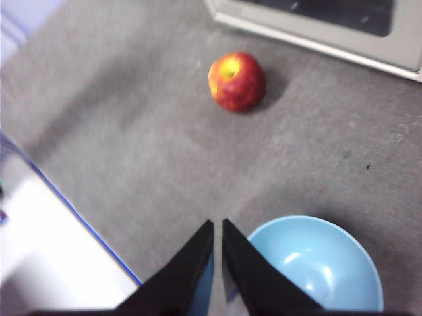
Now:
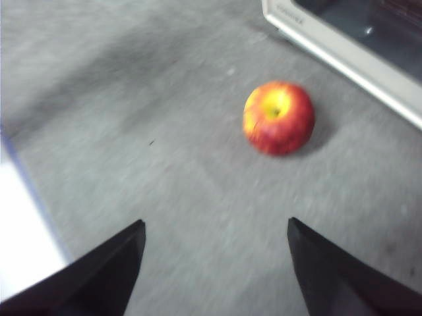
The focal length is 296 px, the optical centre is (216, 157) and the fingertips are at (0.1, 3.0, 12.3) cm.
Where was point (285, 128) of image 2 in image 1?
[239, 82]
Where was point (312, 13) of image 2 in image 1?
[250, 3]
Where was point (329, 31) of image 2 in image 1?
[266, 12]
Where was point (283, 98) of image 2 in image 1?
[234, 62]
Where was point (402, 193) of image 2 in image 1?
[348, 112]
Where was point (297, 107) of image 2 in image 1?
[245, 65]
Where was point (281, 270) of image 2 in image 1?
[264, 194]
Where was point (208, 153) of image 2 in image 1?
[192, 126]
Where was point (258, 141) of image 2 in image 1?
[223, 100]
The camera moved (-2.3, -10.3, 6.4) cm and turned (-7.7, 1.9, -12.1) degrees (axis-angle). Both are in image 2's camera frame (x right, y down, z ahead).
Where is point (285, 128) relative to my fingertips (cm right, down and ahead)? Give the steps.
In image 1: (239, 82)
Lens distortion: small
Corrected for the turn = (239, 82) rotated by (7.7, -1.9, 12.1) degrees = (250, 44)
Disparity in y = 44 - 128 = -84 px
Pixels from centre = 44 - 157 = -113 px
Depth = (focal length · move down - pixels from centre · move ahead) / disparity = (296 · (-10.3) - (-113) · 6.4) / (-84) = (-3048.8 - (-723.2)) / (-84) = -2325.6 / (-84) = 27.7 cm
Right of the camera = (x - centre x) · depth / focal length = (285 - 216) · 27.7 / 296 = 6.5 cm
Down from the camera = (y - centre y) · depth / focal length = (128 - 157) · 27.7 / 296 = -2.7 cm
From the fingertips = (right, down, depth) - fingertips = (6.5, -2.7, 27.7) - (0.1, 3.0, 12.3) = (6.4, -5.7, 15.4) cm
Between the fingers? no
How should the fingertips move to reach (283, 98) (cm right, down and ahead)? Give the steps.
In image 1: (234, 62)
Lens distortion: small
Corrected for the turn = (234, 62) rotated by (7.7, -1.9, 12.1) degrees = (250, 22)
Disparity in y = 22 - 98 = -76 px
Pixels from centre = 22 - 157 = -135 px
Depth = (focal length · move down - pixels from centre · move ahead) / disparity = (296 · (-10.3) - (-135) · 6.4) / (-76) = (-3048.8 - (-864)) / (-76) = -2184.8 / (-76) = 28.7 cm
Right of the camera = (x - centre x) · depth / focal length = (283 - 216) · 28.7 / 296 = 6.5 cm
Down from the camera = (y - centre y) · depth / focal length = (98 - 157) · 28.7 / 296 = -5.7 cm
From the fingertips = (right, down, depth) - fingertips = (6.5, -5.7, 28.7) - (0.1, 3.0, 12.3) = (6.4, -8.7, 16.4) cm
Between the fingers? no
